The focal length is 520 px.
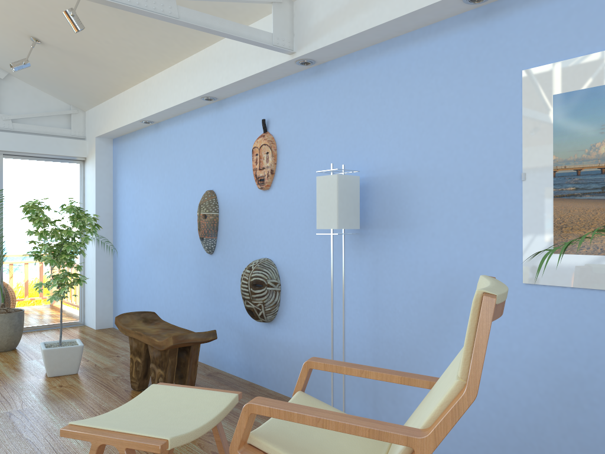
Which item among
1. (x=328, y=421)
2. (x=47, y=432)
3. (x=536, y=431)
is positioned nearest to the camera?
(x=328, y=421)

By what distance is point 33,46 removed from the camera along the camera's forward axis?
475 cm

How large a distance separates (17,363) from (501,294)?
14.2ft

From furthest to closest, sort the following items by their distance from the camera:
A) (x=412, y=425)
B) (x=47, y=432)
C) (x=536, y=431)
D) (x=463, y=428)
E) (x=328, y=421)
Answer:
(x=47, y=432), (x=463, y=428), (x=536, y=431), (x=412, y=425), (x=328, y=421)

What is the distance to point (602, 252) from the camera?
206 centimetres

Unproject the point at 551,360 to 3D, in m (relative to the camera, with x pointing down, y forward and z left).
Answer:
(0.57, 2.22, -1.05)

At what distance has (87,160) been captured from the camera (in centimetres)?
622

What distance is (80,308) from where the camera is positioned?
20.6 feet

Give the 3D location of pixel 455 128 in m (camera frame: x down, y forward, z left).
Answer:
(-0.48, 2.58, -0.75)

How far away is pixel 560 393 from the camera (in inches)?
86.2

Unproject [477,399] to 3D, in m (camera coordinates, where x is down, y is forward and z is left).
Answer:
(0.82, 2.49, -0.83)

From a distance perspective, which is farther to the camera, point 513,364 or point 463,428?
point 463,428

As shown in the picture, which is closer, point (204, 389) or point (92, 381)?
point (204, 389)

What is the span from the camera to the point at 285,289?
3620 millimetres

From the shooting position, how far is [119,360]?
4577mm

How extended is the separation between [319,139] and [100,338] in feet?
11.7

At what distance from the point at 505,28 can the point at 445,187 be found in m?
0.77

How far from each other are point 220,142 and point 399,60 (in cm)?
187

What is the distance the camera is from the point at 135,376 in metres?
3.72

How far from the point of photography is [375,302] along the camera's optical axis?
298 cm

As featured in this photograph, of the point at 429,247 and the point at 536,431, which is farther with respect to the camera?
the point at 429,247

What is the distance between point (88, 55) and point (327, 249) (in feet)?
10.1

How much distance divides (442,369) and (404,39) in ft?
5.71
